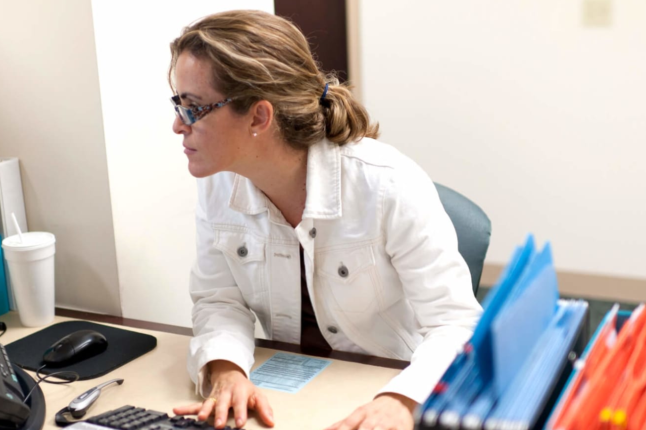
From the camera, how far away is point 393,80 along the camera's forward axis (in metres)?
3.71

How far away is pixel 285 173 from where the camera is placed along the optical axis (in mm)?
1597

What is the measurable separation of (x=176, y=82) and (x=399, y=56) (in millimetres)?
2266

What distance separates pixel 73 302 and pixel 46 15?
658 mm

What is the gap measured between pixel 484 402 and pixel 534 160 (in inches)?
120

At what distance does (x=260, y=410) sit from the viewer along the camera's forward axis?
121 centimetres

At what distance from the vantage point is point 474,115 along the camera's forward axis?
3.61 m

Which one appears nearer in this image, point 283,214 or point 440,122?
point 283,214

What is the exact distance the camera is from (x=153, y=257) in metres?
1.95

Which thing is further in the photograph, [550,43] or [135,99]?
[550,43]

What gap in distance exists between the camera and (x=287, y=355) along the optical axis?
146 cm

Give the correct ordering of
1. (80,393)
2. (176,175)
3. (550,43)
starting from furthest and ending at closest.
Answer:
(550,43) > (176,175) > (80,393)

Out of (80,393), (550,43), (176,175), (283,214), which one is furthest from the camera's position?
(550,43)

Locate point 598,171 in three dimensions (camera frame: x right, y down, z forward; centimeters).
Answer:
(114, -18, 346)

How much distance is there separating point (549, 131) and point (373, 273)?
218 cm

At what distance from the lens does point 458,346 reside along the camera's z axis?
135 centimetres

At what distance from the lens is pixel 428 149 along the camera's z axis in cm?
372

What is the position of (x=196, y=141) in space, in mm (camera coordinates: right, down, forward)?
(-235, -137, 1513)

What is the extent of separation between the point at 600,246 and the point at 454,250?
2.27 metres

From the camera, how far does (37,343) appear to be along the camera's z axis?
1588 millimetres

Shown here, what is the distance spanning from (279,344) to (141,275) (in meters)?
0.51

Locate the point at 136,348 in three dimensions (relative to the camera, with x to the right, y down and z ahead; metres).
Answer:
(-0.35, 0.25, 1.53)

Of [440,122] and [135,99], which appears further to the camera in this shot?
[440,122]
